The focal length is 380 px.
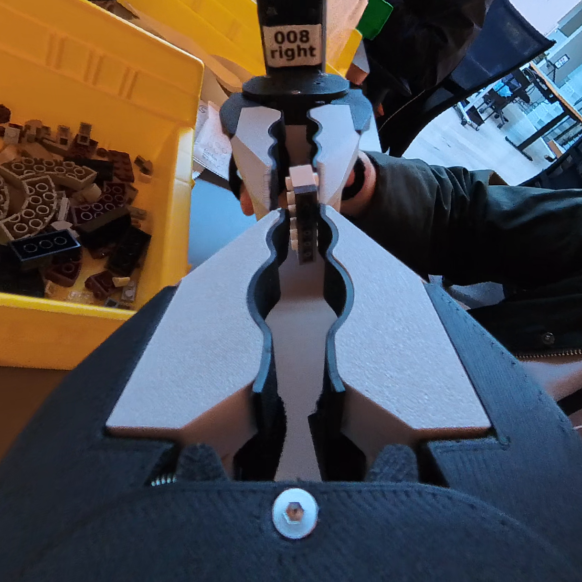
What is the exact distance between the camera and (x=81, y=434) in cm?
6.9

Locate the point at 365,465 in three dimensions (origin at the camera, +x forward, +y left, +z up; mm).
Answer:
(282, -54, -117)

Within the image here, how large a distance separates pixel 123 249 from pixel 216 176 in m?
0.145

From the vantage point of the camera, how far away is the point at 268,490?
5.7 centimetres

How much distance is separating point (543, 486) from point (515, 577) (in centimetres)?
1.6

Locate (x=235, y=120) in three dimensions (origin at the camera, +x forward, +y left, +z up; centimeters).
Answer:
(21.5, 3.1, 10.2)

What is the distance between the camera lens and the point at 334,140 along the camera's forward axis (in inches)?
7.54

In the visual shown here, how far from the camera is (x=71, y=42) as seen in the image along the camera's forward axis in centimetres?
24.5

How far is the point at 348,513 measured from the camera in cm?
5.4

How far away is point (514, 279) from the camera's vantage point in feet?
1.471

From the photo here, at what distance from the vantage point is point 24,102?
0.891ft

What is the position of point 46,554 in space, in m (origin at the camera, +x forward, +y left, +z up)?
(0.053, 0.029, -0.031)

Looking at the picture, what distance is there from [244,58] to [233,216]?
0.211 m

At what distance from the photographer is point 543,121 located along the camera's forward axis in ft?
14.778

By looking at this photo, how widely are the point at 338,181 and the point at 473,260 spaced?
35.2 centimetres

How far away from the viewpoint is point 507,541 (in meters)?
0.051
